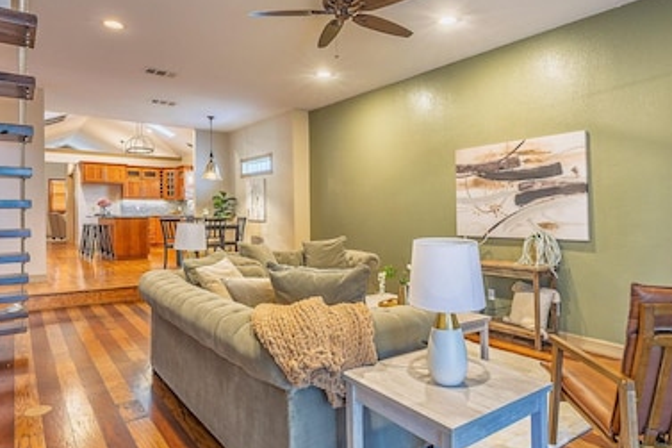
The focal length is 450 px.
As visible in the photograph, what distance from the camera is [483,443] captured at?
2.32m

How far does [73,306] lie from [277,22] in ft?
14.2

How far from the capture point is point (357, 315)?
186 centimetres

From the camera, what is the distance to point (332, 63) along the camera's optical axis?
189 inches

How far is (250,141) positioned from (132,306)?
3643 millimetres

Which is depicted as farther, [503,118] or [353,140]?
[353,140]

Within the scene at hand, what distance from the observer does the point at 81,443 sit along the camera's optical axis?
244cm

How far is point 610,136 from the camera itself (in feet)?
11.4

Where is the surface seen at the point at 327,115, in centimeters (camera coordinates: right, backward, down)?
(-11, -667, -164)

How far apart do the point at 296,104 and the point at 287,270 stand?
4705mm

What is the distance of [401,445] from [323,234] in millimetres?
4884

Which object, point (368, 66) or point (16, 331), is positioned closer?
point (16, 331)

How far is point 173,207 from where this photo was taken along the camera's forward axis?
11.2 m

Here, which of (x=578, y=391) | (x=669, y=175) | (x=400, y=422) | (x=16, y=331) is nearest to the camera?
(x=400, y=422)

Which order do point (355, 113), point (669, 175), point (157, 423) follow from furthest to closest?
point (355, 113) > point (669, 175) > point (157, 423)

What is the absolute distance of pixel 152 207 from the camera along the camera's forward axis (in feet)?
34.2

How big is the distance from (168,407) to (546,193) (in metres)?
3.39

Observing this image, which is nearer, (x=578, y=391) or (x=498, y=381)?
(x=498, y=381)

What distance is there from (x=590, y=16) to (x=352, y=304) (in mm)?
3286

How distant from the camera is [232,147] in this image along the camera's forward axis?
29.4 feet

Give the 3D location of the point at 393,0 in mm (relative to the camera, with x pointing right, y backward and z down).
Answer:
(366, -2781, -1409)

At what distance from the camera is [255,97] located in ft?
20.4

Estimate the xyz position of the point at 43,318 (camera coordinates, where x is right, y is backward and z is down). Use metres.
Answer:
(-3.26, -5.20, 1.05)
